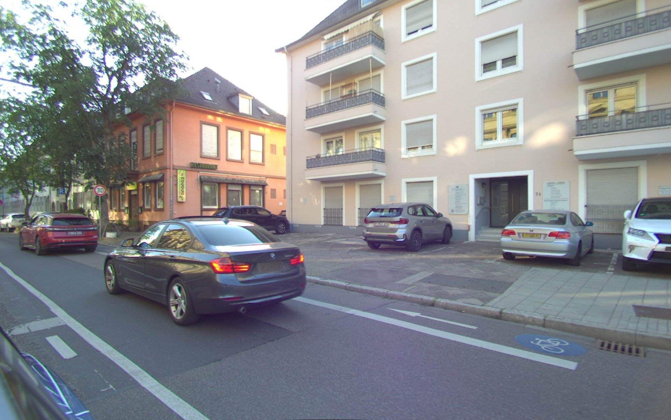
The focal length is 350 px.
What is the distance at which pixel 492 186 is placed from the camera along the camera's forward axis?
15716 millimetres

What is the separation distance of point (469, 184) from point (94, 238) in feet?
48.4

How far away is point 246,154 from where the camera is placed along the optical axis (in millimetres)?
26789

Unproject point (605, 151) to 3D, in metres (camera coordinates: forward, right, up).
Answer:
(10.59, 8.35, 1.68)

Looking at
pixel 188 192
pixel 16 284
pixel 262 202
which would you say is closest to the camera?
pixel 16 284

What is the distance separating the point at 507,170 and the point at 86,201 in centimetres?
3747

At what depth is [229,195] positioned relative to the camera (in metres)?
26.8

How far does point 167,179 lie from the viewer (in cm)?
2225

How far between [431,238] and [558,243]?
4758 mm

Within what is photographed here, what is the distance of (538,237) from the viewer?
335 inches

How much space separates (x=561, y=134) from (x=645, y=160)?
244cm

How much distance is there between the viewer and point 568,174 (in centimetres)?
1213

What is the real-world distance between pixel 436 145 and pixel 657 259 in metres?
9.30

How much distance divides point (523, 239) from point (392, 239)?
3.73 meters

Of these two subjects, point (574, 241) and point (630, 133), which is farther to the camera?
point (630, 133)

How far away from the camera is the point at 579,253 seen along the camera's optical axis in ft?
27.4

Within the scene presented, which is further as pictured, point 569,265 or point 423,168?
point 423,168

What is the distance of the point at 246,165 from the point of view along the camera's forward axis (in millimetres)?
26815

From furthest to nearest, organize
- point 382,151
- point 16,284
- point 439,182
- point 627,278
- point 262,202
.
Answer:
point 262,202 → point 382,151 → point 439,182 → point 16,284 → point 627,278

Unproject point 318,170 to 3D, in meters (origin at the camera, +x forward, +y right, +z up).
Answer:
(18.32, -0.62, 1.96)

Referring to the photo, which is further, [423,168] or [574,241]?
[423,168]

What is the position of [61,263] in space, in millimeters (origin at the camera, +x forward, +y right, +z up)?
(11238, -8663, -1690)

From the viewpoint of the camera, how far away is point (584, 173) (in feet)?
38.8
